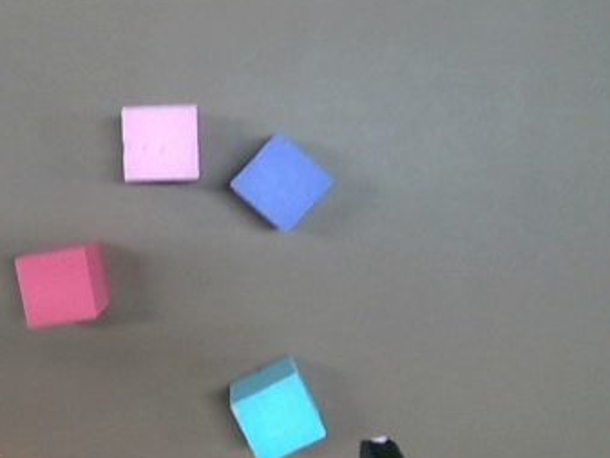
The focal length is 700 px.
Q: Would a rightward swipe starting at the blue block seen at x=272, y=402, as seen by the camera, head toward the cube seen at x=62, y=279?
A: no
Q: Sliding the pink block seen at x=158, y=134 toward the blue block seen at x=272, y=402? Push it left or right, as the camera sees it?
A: right
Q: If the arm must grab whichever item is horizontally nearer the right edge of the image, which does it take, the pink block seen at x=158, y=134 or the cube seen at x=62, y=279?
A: the pink block
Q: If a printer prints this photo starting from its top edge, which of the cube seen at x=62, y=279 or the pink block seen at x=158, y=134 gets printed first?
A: the pink block
